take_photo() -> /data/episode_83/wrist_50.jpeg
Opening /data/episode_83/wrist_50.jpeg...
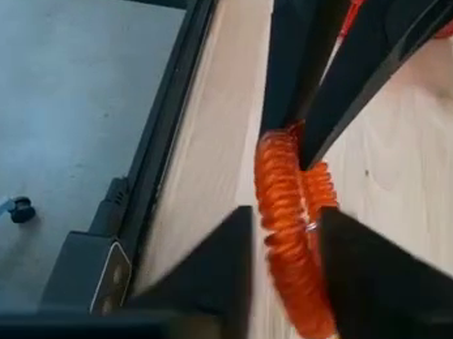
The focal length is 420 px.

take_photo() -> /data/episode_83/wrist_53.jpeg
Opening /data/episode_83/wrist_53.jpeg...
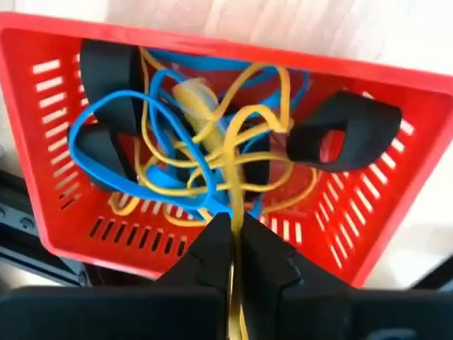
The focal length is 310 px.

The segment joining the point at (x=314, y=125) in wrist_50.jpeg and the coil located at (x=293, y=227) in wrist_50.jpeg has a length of 1.0 in.
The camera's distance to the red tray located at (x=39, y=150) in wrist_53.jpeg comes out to 4.9 in.
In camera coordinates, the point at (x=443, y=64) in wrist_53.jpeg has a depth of 5.5 in.
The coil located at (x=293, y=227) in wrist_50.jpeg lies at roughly 3.8 in from the camera.
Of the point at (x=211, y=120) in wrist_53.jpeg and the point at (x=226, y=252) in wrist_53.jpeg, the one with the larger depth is the point at (x=211, y=120) in wrist_53.jpeg.
